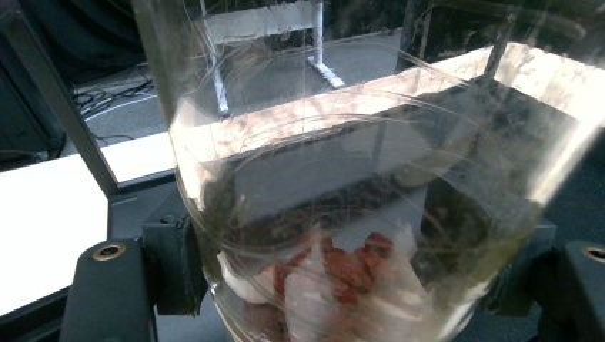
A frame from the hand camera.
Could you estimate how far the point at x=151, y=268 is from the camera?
6.9 centimetres
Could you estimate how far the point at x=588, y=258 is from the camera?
6.4 centimetres
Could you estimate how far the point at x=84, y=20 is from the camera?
169.5 centimetres
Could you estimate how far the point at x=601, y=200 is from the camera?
20.2 centimetres
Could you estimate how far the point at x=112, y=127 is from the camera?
160.6 centimetres
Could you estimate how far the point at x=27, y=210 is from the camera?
23.1 centimetres
